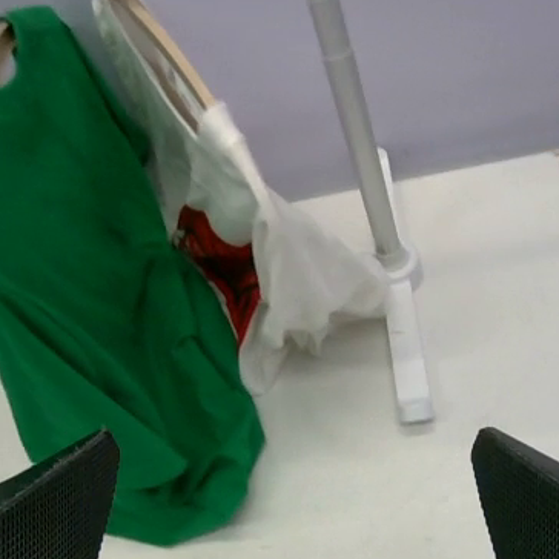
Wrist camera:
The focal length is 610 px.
(1) How far do I need to slide sideways to line up with the green t-shirt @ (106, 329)? Round it.
Solution: 0.16 m to the left.
(2) What advance is still needed to bring the fingertips level with the green t-shirt? Round it.
Solution: Looks like 0.26 m.
